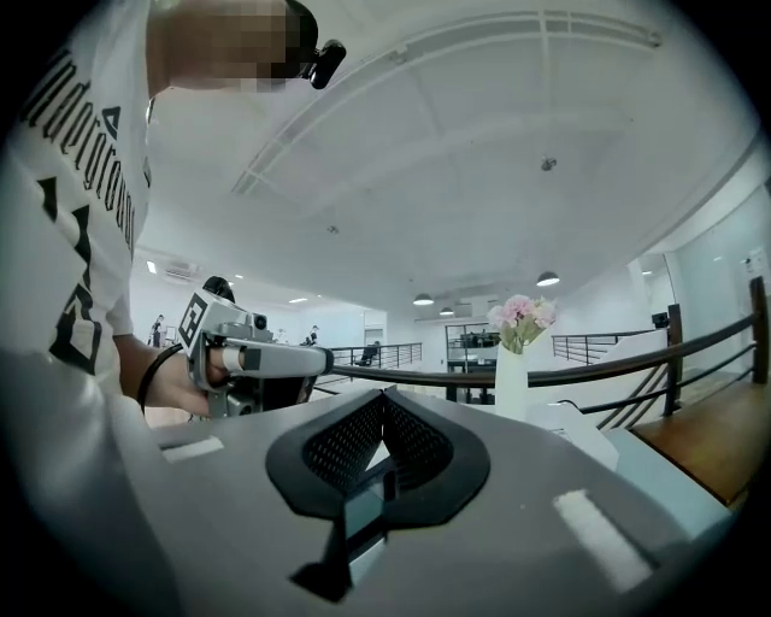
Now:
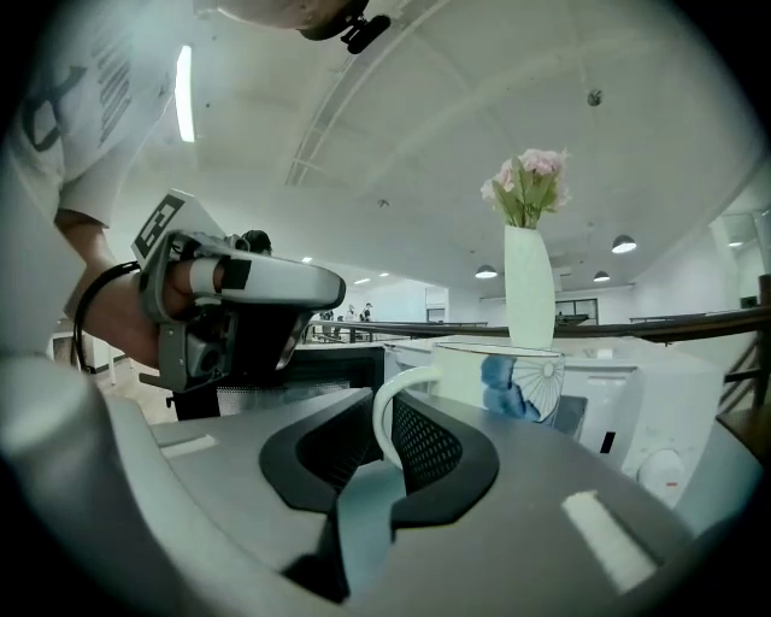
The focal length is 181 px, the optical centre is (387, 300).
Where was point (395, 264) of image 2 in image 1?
[338, 290]
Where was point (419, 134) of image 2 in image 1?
[379, 168]
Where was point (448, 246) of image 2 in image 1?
[389, 273]
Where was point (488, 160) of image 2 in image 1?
[437, 201]
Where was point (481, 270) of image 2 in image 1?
[419, 298]
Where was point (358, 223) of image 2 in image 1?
[303, 245]
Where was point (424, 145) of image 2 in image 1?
[382, 179]
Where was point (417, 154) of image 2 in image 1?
[373, 186]
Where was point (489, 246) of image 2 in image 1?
[428, 276]
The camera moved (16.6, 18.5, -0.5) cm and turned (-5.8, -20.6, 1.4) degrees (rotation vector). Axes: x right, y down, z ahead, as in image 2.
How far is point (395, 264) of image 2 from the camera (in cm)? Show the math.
In image 1: (338, 290)
Lens distortion: small
Without the rotation = (338, 290) rotated by (5.8, 20.6, -1.4) degrees = (404, 272)
Disparity in x = 404 - 395 = 9 px, too small to triangulate
Estimated depth: about 427.9 cm
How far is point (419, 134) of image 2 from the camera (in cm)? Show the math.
In image 1: (379, 168)
Lens distortion: too large to triangulate
Estimated depth: about 202.6 cm
